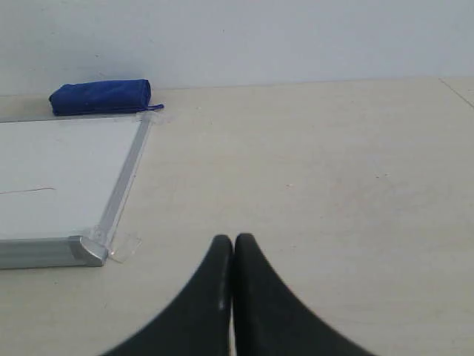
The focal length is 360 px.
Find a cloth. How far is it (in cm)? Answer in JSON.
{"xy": [101, 97], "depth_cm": 57.4}
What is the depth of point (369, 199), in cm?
39.5
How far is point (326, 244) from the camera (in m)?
0.35
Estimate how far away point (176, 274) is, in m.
0.33
